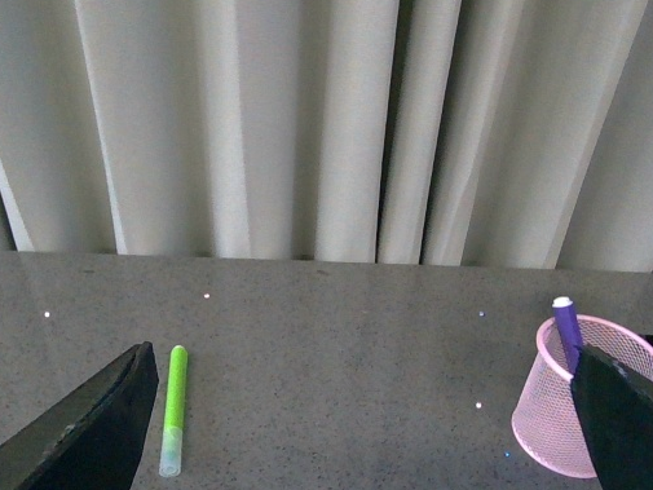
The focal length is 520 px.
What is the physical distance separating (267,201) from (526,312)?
0.329 meters

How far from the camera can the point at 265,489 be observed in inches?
14.85

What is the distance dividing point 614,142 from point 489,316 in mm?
263

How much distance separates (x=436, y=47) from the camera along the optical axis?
522 millimetres

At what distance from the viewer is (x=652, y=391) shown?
8.5cm

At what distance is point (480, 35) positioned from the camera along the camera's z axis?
0.526 metres

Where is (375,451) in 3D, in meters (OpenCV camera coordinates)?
(0.040, 0.167, 0.414)

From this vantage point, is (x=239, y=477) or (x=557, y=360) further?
(x=557, y=360)

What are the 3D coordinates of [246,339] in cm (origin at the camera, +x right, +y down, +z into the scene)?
(-8.2, 9.6, 52.2)

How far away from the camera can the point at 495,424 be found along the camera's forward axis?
1.466 feet

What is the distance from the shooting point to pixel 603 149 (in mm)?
633

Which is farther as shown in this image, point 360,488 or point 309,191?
point 309,191

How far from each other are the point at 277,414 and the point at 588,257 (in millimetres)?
495

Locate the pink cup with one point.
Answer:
(551, 415)

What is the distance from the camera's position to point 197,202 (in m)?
0.658

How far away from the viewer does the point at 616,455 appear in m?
0.088

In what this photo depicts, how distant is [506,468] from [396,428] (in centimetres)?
9.1
